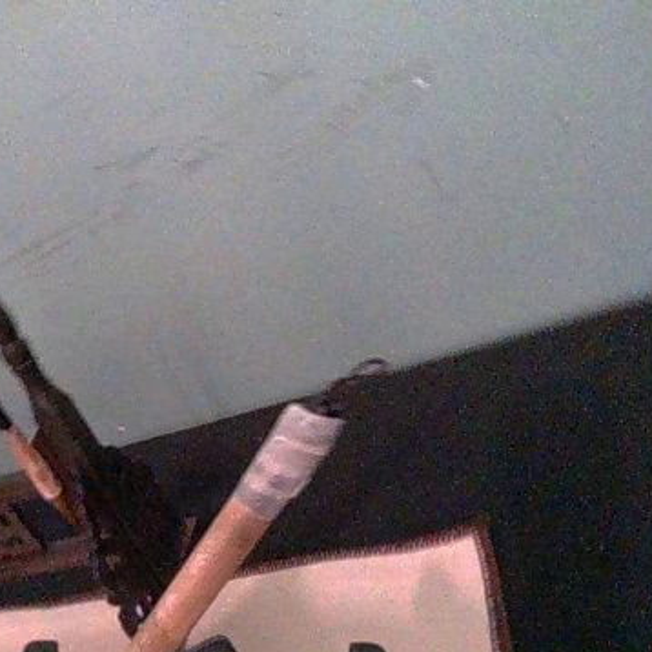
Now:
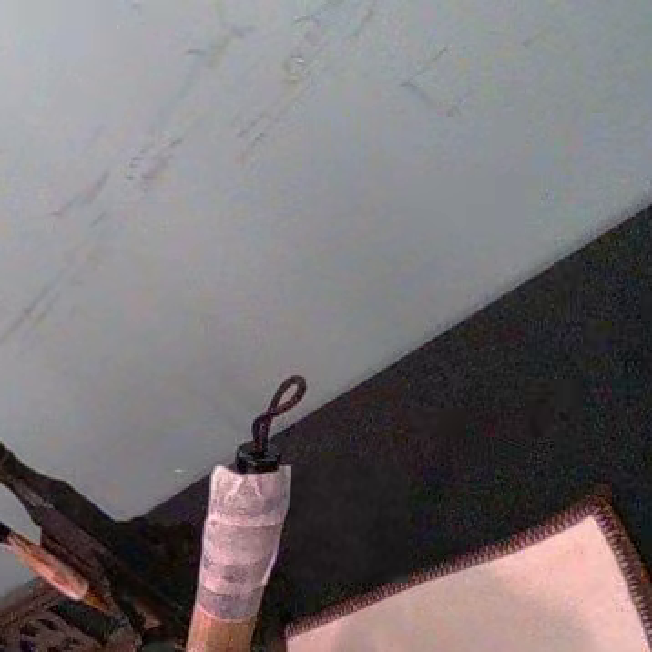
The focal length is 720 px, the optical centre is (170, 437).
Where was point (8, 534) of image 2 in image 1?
[10, 425]
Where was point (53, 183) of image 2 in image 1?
[104, 140]
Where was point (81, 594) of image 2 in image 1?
[54, 495]
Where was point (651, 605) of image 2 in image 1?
[498, 606]
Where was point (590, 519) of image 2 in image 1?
[470, 538]
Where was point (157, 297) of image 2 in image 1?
[159, 269]
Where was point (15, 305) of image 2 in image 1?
[28, 235]
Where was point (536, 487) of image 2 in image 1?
[433, 508]
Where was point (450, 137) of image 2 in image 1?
[442, 216]
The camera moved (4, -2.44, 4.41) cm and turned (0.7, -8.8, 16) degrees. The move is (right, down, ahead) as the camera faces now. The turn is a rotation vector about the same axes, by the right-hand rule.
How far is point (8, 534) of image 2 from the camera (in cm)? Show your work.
In image 1: (10, 425)
Lens distortion: small
With the camera's turn undone = (10, 425) rotated by (-0.7, 8.8, -16) degrees = (126, 462)
Shift in x = 126 − 8 = 118 px
Pixels from centre = 126 − 170 = -44 px
Depth = (focal length × move right − pixels from centre × move ahead) / shift = (720 × 4 − (-44) × 4.41) / 118 = (2880 − (-194.04)) / 118 = 3074.04 / 118 = 26.1 cm
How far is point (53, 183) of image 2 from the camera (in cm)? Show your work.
In image 1: (104, 140)
Lens distortion: small
With the camera's turn undone = (104, 140) rotated by (-0.7, 8.8, -16) degrees = (137, 167)
Shift in x = 137 − 53 = 84 px
Pixels from centre = 137 − 170 = -33 px
Depth = (focal length × move right − pixels from centre × move ahead) / shift = (720 × 4 − (-33) × 4.41) / 84 = (2880 − (-145.53)) / 84 = 3025.53 / 84 = 36.0 cm
